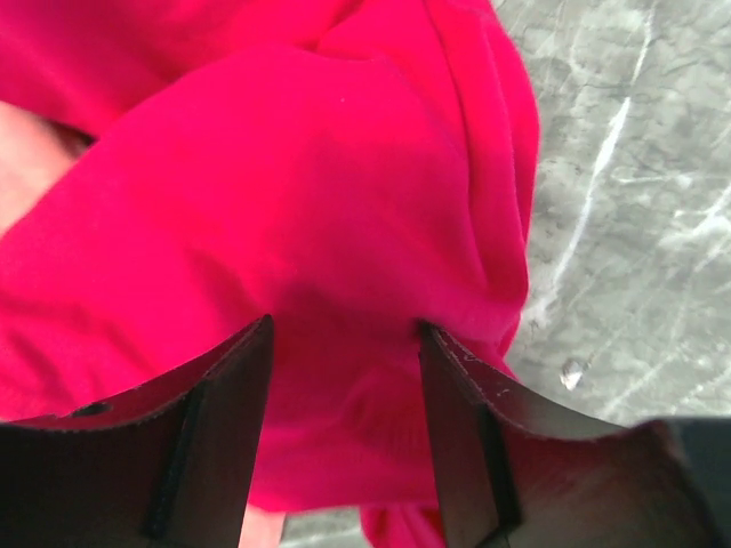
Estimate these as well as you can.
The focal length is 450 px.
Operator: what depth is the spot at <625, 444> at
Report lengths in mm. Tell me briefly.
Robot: About 39 millimetres.
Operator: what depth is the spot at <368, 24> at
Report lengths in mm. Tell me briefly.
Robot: About 148 millimetres.
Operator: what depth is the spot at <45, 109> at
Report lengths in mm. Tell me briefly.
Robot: About 132 millimetres.
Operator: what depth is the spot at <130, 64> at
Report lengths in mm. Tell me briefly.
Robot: About 139 millimetres.
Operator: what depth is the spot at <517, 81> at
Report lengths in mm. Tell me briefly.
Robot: About 156 millimetres.
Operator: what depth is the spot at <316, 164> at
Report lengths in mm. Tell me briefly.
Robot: About 136 millimetres.
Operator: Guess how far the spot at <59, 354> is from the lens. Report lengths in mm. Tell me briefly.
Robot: 141 millimetres, roughly.
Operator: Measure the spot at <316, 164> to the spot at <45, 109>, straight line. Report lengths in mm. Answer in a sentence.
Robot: My estimate is 83 millimetres.
